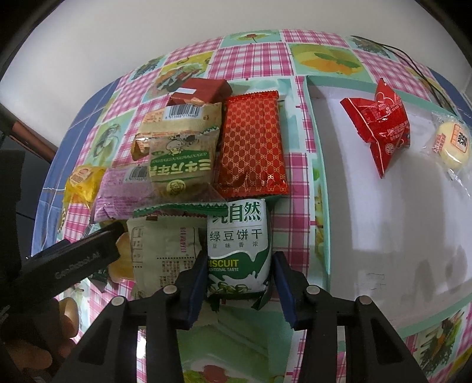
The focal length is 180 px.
Question: What's the biggest dimension of the biscuit pack at pixel 238,247, in inches? No need to be exact.
Answer: approx. 2 inches

Question: Compared to 3 inches, is the biscuit pack at pixel 238,247 wider? Write 1 for yes and 0 for no.
Answer: 0

